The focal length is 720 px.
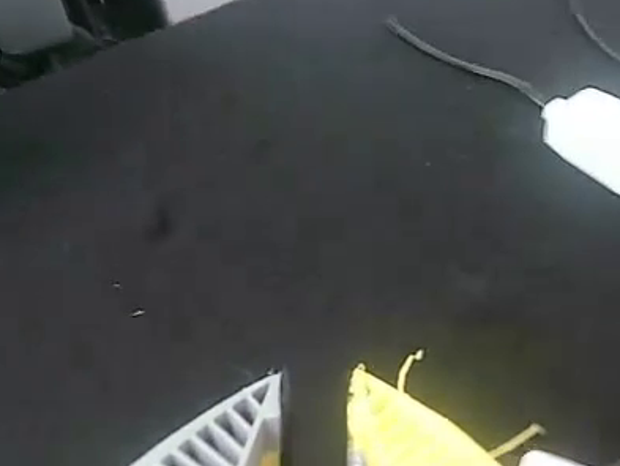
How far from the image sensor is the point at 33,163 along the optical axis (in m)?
0.365

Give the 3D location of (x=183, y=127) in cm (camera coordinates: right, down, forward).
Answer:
(-6.3, -5.3, 36.8)

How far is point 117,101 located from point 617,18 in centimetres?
26.9

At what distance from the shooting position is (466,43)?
1.249 feet

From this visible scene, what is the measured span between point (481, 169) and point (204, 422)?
0.230 metres

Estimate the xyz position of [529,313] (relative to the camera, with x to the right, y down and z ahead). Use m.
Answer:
(0.080, 0.029, 0.258)

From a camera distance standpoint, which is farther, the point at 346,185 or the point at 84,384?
the point at 346,185

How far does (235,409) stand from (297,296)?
6.45 inches

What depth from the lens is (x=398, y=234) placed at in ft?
0.965

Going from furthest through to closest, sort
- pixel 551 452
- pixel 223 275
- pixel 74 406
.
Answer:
pixel 223 275 → pixel 74 406 → pixel 551 452

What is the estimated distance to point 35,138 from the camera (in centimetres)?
38.0

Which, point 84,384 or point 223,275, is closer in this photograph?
point 84,384

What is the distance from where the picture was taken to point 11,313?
29.3cm

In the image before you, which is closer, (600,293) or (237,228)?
(600,293)

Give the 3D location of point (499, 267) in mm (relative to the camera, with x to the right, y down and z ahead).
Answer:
(73, 13, 274)

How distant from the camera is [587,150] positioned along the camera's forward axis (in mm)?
291

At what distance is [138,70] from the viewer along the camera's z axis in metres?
0.413

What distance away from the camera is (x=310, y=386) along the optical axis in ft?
0.821

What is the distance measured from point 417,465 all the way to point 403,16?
1.158 ft

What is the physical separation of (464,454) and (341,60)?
318 mm

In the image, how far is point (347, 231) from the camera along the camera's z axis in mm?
300

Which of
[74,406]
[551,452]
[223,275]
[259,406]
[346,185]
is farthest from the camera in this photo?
[346,185]

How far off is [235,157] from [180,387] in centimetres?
12.7
